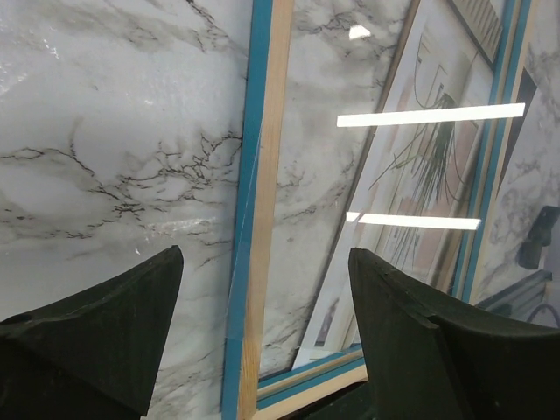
How far is the surface at (515, 234) from me, looking through this camera? 54.6cm.
How far is the surface at (72, 314) from me, looking through this camera? 7.8cm.
How far is the surface at (466, 187) from me, looking through this camera? 39.9cm.
How far is the surface at (185, 406) from me, looking through this camera? 22.7cm.
How far is the surface at (408, 41) from me, looking through this camera? 28.1cm.
How far is the surface at (336, 371) from me, looking through this camera? 29.2cm.
The surface at (275, 113) is how far from the camera? 19.7cm.
